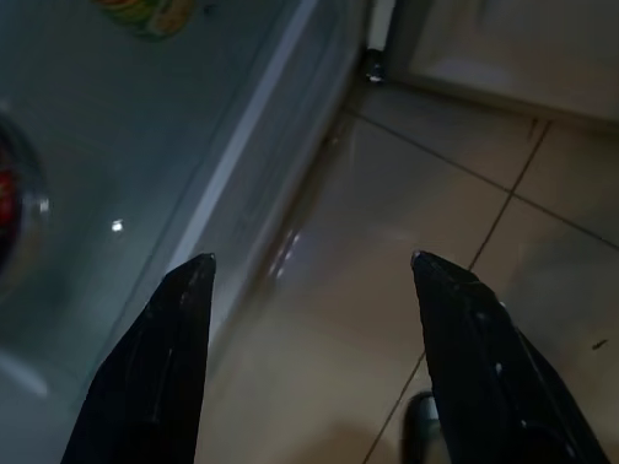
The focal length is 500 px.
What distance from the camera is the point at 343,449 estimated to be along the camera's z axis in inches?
26.48

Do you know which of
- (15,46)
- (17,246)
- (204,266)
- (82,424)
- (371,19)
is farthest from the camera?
(371,19)

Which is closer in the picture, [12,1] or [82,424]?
[82,424]

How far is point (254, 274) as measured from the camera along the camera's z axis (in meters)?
0.645

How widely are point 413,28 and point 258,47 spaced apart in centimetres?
23.7

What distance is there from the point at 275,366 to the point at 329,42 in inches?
16.88

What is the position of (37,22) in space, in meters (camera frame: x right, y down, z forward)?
(-0.238, -0.184, 0.424)

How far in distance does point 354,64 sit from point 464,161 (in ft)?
0.678

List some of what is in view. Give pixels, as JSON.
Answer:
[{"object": "tiled floor", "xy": [538, 275]}]

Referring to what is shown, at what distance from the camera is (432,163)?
71.7cm

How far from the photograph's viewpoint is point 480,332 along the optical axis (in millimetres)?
80

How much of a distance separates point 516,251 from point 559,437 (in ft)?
2.203

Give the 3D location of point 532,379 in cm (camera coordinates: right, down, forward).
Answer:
(3.2, 2.1, 7.3)

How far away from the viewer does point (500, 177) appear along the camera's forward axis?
70.8cm

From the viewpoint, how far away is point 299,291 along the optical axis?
0.699 metres

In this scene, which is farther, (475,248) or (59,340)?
(475,248)

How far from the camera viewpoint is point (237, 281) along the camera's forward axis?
0.614m

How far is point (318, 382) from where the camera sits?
0.684 m
